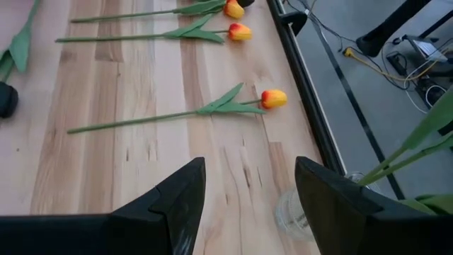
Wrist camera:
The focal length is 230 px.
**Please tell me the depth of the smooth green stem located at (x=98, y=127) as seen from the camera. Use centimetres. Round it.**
30 cm.

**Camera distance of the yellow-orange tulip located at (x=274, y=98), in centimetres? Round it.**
39 cm.

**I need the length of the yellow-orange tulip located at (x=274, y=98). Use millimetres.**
45 mm.

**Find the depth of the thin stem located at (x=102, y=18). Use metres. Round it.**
0.38 m.

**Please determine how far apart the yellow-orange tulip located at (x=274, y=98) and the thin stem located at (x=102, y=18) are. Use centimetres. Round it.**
32 cm.

